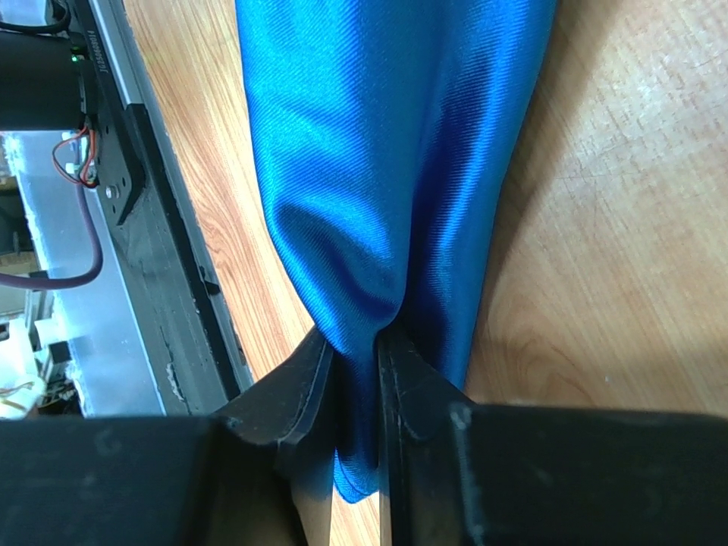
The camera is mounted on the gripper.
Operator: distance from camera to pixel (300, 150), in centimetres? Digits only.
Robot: 11.0
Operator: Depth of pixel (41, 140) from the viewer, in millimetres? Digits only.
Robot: 583
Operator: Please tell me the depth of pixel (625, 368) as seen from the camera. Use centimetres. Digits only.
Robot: 10.8
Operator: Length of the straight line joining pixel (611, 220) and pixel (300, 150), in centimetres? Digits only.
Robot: 6.9
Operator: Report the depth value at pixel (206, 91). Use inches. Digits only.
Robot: 9.1
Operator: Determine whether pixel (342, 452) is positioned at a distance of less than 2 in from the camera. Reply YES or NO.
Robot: NO.
